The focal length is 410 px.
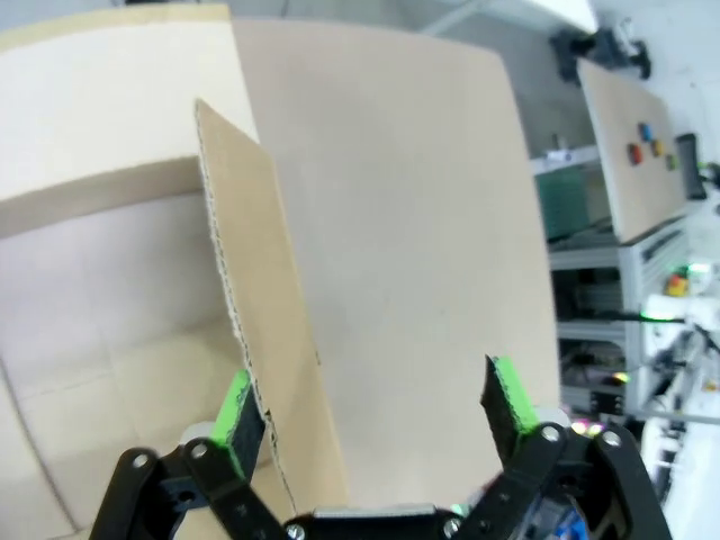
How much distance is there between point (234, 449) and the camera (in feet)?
0.343

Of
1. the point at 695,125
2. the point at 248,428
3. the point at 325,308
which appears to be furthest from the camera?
the point at 695,125

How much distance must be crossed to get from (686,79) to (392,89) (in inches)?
97.51

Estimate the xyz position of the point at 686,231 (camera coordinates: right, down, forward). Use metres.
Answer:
(1.556, -0.229, 1.507)

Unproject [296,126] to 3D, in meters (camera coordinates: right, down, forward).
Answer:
(-0.060, -0.142, 0.360)

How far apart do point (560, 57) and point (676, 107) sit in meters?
0.801

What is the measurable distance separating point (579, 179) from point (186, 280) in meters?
2.143

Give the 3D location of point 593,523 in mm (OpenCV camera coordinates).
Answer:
(61, 64, 81)

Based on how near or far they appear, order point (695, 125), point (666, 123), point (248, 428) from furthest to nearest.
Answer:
point (695, 125) → point (666, 123) → point (248, 428)

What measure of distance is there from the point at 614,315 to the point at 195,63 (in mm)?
1381

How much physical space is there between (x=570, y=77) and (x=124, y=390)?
2.699 meters

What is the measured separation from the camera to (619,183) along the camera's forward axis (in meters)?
1.070

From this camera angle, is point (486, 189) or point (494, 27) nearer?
point (486, 189)

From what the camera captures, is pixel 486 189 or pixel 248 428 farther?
pixel 486 189

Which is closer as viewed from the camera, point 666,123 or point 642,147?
point 642,147

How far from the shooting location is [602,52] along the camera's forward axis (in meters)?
1.850

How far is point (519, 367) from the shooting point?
52.4 centimetres

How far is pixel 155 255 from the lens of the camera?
291mm

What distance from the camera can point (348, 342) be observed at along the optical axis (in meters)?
0.387

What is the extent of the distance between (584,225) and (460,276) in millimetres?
1821

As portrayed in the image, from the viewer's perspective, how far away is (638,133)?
1.210 m

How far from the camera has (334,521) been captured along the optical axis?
0.078 metres

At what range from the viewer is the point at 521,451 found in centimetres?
8.7
